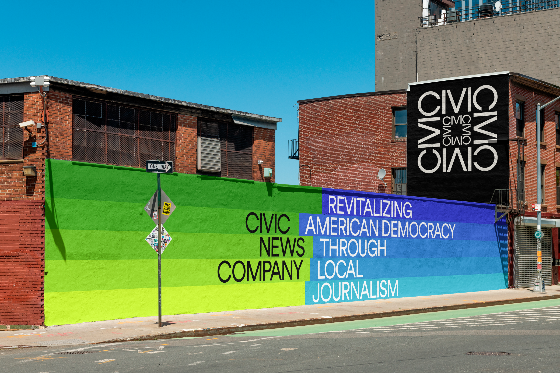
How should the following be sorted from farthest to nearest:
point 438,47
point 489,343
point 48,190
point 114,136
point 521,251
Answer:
point 438,47
point 521,251
point 114,136
point 48,190
point 489,343

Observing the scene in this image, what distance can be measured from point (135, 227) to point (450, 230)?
1568cm

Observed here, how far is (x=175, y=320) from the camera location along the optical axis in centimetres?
1714

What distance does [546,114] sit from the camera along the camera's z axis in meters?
35.1

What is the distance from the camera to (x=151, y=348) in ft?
41.9

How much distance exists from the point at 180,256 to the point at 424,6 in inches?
1351

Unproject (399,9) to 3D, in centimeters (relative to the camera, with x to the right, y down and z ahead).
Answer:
(877, -1301, 4709)

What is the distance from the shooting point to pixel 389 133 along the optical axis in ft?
123

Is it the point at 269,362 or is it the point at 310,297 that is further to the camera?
the point at 310,297

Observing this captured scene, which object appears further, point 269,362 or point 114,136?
point 114,136

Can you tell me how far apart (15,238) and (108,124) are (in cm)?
496

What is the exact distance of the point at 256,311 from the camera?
2000 cm

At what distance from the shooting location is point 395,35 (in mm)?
46938

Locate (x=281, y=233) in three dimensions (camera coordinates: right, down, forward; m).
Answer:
(0.06, 1.60, 21.72)

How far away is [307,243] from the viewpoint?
22484 mm

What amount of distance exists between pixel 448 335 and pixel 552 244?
76.3 feet

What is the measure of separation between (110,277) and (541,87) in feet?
87.1

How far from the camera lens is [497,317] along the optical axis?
18875mm

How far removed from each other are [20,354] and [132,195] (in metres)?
6.31

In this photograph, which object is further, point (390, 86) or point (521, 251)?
point (390, 86)

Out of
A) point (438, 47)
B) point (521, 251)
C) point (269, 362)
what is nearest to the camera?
point (269, 362)

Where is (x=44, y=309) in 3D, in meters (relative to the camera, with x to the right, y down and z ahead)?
(-5.88, 3.07, 16.03)

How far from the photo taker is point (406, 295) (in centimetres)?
2589
